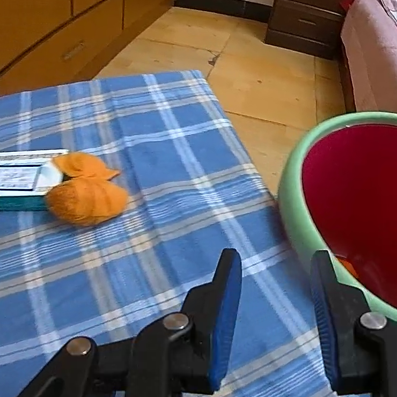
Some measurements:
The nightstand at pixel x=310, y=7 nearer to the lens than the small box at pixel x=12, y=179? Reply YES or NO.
NO
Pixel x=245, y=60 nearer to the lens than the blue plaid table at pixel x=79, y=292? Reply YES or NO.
NO
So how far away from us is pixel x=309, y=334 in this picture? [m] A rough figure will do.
About 0.19 meters from the camera.
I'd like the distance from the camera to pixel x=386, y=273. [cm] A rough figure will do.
42 centimeters or so.
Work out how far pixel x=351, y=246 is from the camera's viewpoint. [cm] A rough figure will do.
Roughly 45 centimeters.
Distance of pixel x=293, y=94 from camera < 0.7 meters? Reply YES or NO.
NO
